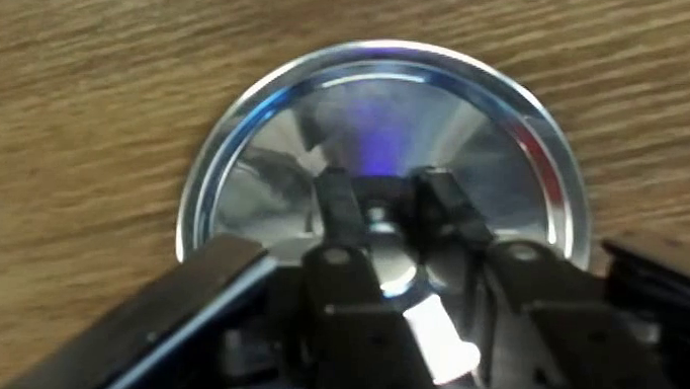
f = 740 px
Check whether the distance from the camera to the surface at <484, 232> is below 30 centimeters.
yes
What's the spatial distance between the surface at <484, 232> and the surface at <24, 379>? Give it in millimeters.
around 85 millimeters
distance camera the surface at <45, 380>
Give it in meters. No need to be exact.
around 0.09 meters
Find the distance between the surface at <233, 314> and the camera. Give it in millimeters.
around 113 millimeters
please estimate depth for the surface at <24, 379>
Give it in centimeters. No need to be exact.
around 9 centimeters
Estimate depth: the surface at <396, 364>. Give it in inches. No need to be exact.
around 4 inches
